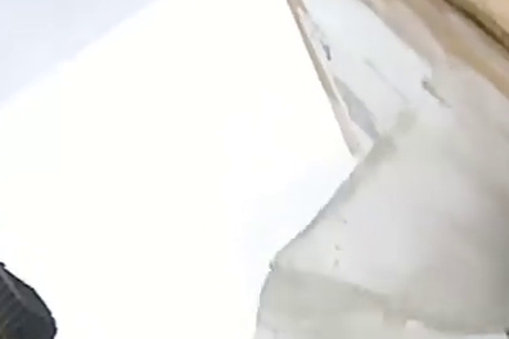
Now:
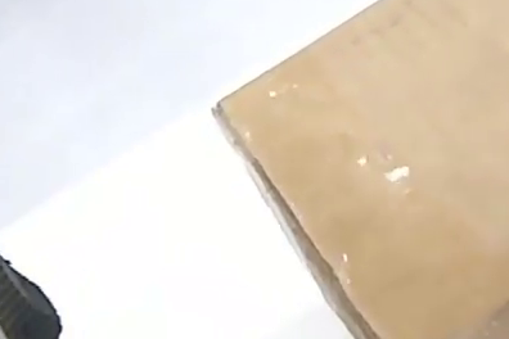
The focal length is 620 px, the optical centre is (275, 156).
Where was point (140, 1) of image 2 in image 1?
out of view
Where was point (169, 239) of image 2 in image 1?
[159, 113]
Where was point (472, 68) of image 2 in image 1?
out of view
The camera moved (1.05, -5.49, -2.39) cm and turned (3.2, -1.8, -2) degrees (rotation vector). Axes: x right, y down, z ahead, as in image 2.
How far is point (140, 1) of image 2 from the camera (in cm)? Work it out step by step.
Match in image 1: out of view, so can't triangulate
Depth by eye ~ 173.7 cm
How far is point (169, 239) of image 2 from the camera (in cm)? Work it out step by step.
Match in image 1: (159, 113)
Lens distortion: small
Without the rotation = (159, 113) rotated by (-3.2, 1.8, 2) degrees = (180, 144)
Shift in y = 144 - 239 = -95 px
Pixels from centre = 144 - 156 = -12 px
Depth = (focal length * move down - pixels from centre * move ahead) / shift = (620 * (-5.49) - (-12) * (-2.39)) / (-95) = (-3403.8 - 28.68) / (-95) = -3432.48 / (-95) = 36.1 cm
